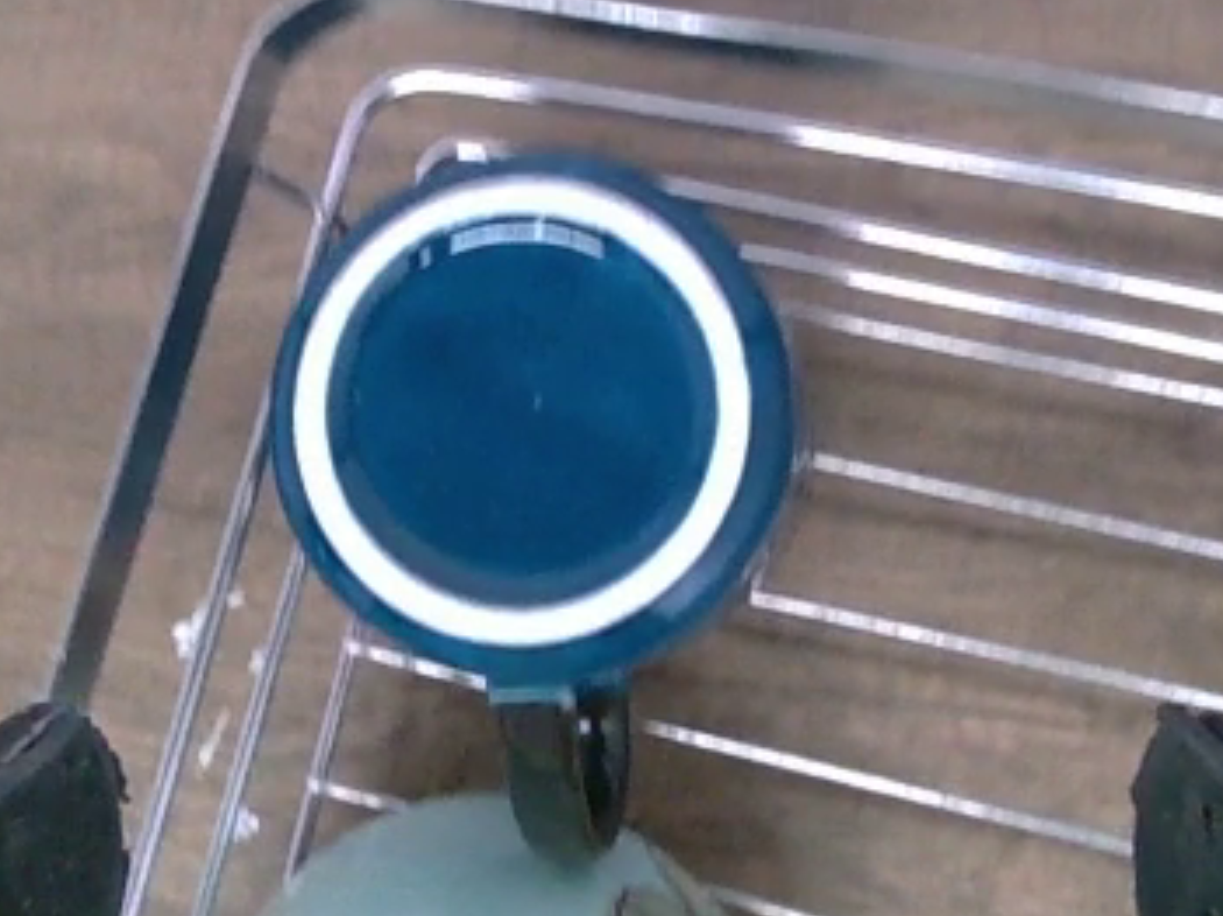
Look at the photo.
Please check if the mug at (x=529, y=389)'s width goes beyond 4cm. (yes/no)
yes

